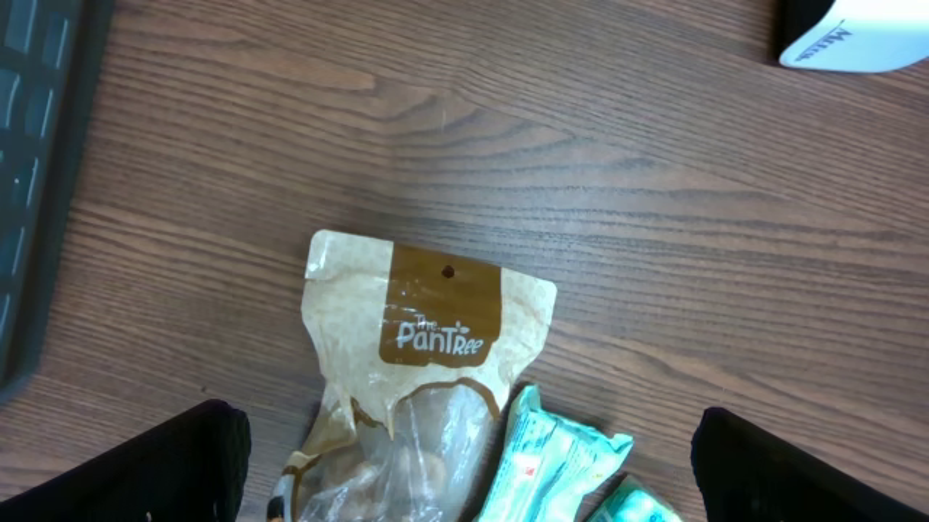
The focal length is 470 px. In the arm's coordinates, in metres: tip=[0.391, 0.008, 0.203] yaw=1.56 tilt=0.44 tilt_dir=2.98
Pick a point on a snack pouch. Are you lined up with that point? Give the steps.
Snack pouch: at (427, 319)
Spot straight below the gripper: (442, 319)
Gap right in the image ≈ -0.008 m
Gap up in the image ≈ 0.000 m
Image right, in the arm's axes = (cos(yaw), sin(yaw)) = (cos(1.56), sin(1.56)) = (0.011, 1.000)
Image up, in the arm's axes = (-sin(yaw), cos(yaw)) = (-1.000, 0.011)
Move = gap right * image right + gap up * image up = -0.008 * (0.011, 1.000) + 0.000 * (-1.000, 0.011) = (0.000, -0.008) m
Goal = tip + move = (0.391, 0.008) + (0.000, -0.008) = (0.391, 0.000) m
Distance to move = sqrt(0.000^2 + (-0.008)^2) = 0.008 m
Lined up (within 0.02 m)? 0.008 < 0.02, so yes
